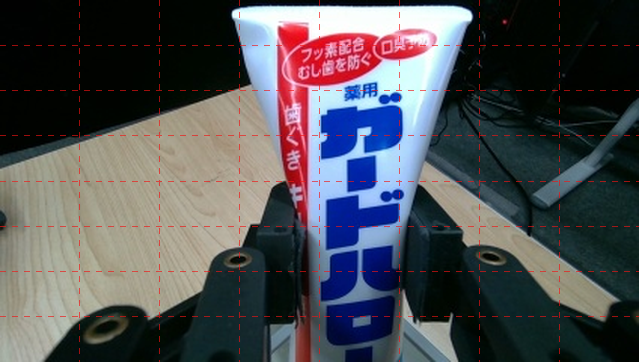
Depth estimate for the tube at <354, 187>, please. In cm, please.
7.7 cm

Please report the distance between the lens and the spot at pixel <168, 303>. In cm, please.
27.5 cm

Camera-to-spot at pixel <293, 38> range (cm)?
6.7 cm

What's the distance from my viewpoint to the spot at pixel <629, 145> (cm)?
145.5 cm

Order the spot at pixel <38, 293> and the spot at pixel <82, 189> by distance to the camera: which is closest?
the spot at pixel <38, 293>

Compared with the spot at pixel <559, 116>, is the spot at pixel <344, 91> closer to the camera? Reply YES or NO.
YES

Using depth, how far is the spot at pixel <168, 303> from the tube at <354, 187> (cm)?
26.1 cm

